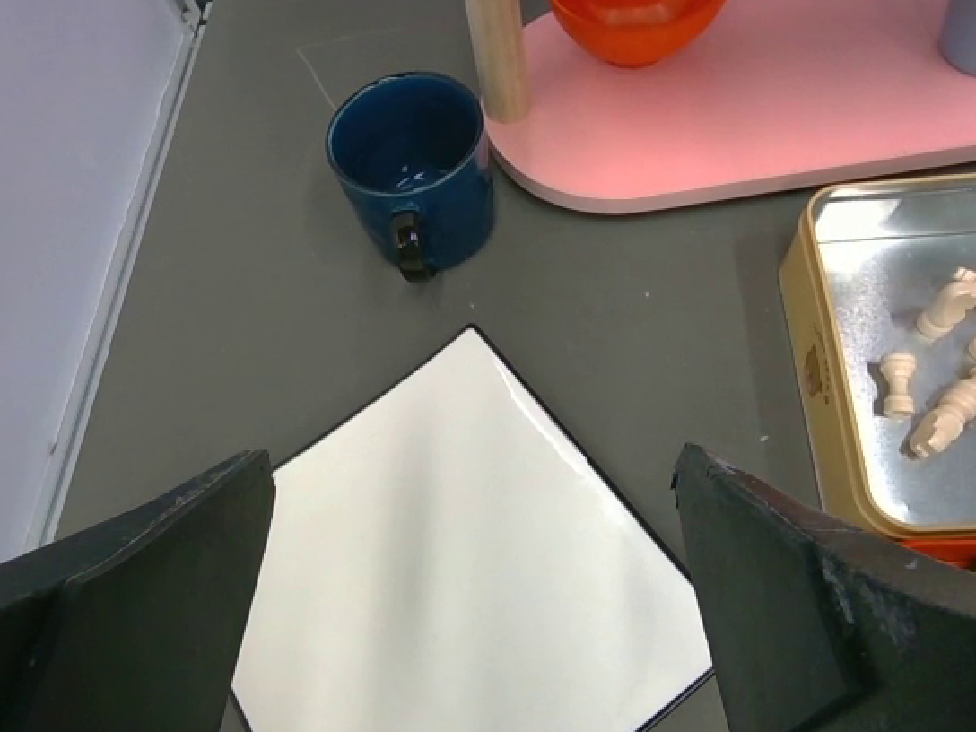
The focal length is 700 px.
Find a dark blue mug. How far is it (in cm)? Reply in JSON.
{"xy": [408, 146], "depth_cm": 43.7}
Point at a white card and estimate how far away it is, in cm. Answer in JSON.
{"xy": [470, 621], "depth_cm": 34.2}
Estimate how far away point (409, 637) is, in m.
0.343
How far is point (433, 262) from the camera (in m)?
0.428
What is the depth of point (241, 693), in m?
0.343
